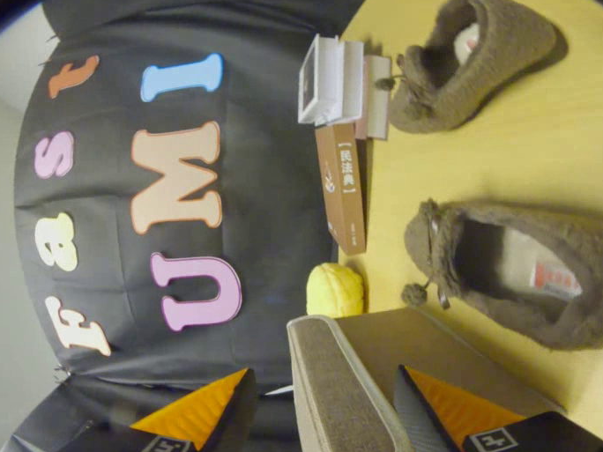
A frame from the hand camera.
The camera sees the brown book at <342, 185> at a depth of 0.52 meters.
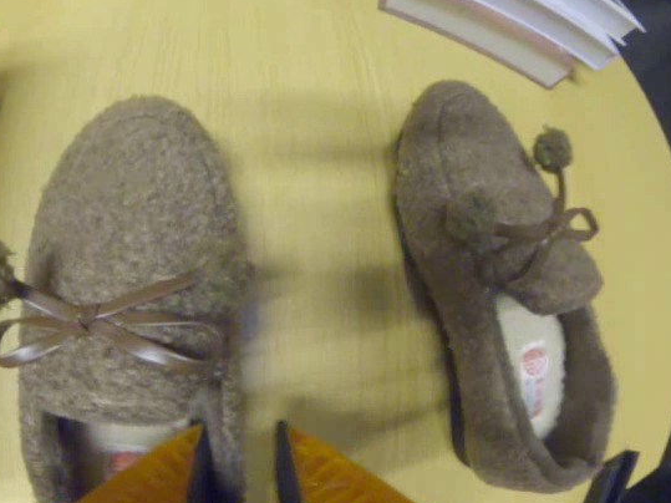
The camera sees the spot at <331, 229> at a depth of 0.21 meters.
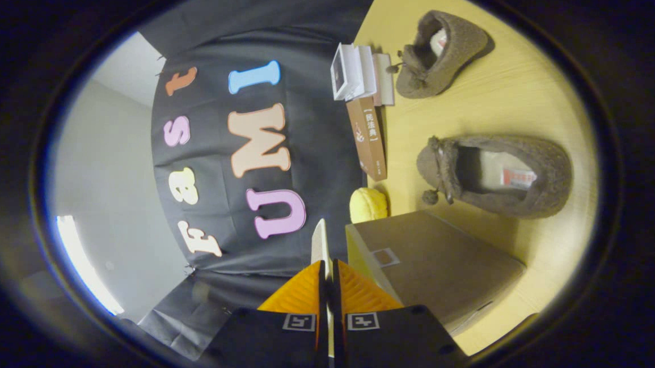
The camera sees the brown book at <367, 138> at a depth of 0.51 meters.
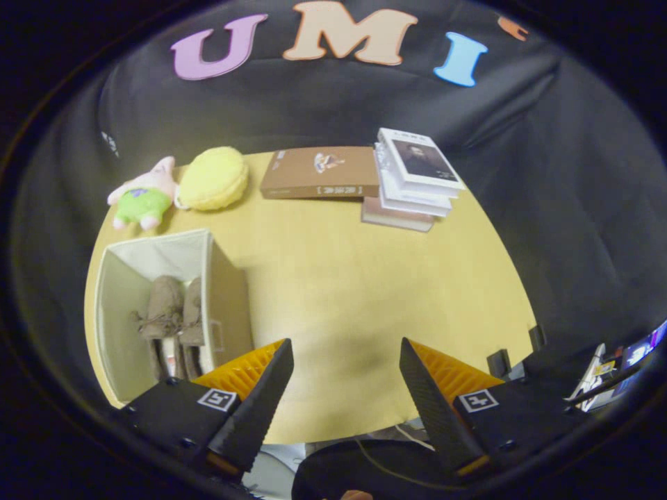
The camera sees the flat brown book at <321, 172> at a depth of 0.49 meters.
